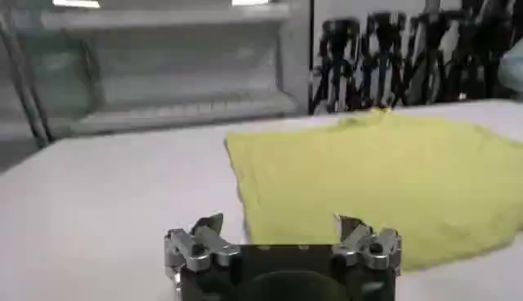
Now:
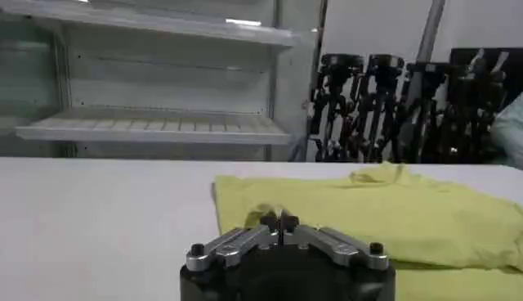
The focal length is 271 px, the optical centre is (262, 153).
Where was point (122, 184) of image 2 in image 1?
[159, 147]
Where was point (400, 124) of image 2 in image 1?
[408, 79]
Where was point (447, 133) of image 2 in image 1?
[455, 81]
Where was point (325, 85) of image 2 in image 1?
[329, 51]
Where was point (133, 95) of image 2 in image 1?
[156, 85]
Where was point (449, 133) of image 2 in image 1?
[457, 81]
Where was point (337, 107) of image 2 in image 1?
[341, 71]
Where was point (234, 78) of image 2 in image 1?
[243, 57]
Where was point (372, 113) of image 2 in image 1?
[377, 71]
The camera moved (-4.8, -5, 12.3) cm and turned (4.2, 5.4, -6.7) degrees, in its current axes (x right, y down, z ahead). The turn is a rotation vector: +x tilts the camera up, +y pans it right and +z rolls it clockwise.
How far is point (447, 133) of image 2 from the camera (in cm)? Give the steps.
In image 1: (455, 81)
Lens distortion: small
Corrected for the turn = (455, 81) rotated by (-4.2, -5.4, 6.7) degrees = (422, 125)
Disparity in x = 422 - 447 = -25 px
Pixels from centre = 422 - 262 = 160 px
Depth = (focal length * move right - pixels from centre * move ahead) / disparity = (271 * (-4.8) - 160 * 12.3) / (-25) = (-1300.8 - 1968) / (-25) = -3268.8 / (-25) = 130.8 cm
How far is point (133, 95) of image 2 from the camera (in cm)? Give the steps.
In image 1: (156, 85)
Lens distortion: small
Corrected for the turn = (156, 85) rotated by (-4.2, -5.4, 6.7) degrees = (135, 90)
Disparity in y = 90 - 95 = -5 px, too small to triangulate
Depth by eye ≈ 121.9 cm
